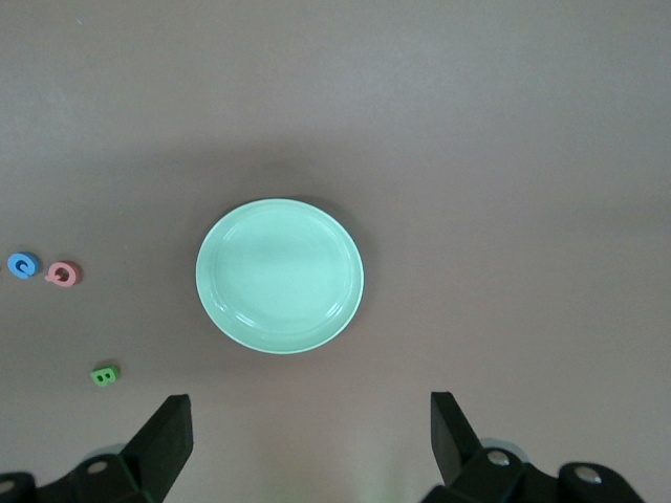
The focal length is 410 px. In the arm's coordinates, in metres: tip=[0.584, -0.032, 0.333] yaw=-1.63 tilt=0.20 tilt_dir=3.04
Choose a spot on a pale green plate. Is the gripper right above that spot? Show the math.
Pale green plate: at (280, 267)
Spot straight below the gripper: (327, 219)
Offset right in the image ≈ -0.059 m
Offset up in the image ≈ -0.064 m
Image right, in the arm's axes = (cos(yaw), sin(yaw)) = (cos(-1.63), sin(-1.63)) = (-0.059, -0.998)
Image up, in the arm's axes = (-sin(yaw), cos(yaw)) = (0.998, -0.059)
Move = offset right · image right + offset up · image up = -0.059 · (-0.059, -0.998) + (-0.064) · (0.998, -0.059) = (-0.060, 0.063) m
Goal = tip + move = (0.584, -0.032) + (-0.060, 0.063) = (0.524, 0.031) m
Distance to move = √((-0.060)² + 0.063²) = 0.087 m
Lined up (within 0.02 m)? 0.087 ≥ 0.02, so no
